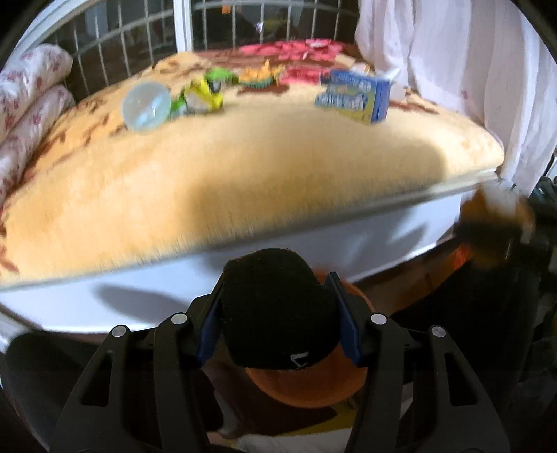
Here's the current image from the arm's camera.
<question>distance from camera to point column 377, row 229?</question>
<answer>About 334 millimeters</answer>
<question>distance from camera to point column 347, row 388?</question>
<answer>About 264 millimeters</answer>
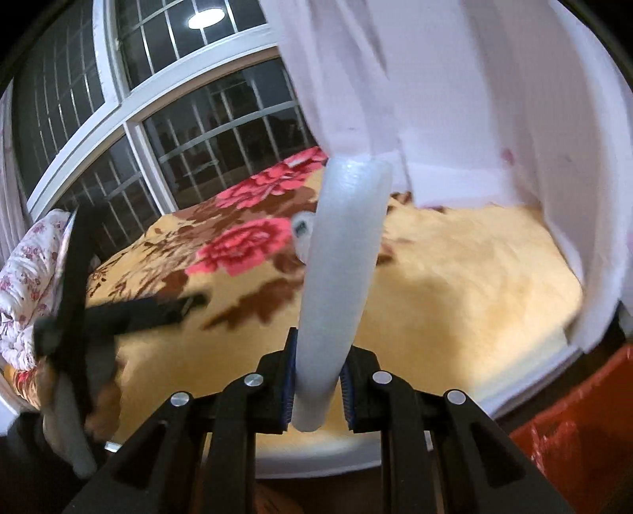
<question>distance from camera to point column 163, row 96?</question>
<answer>About 454 millimeters</answer>
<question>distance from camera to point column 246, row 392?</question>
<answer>About 71 millimeters</answer>
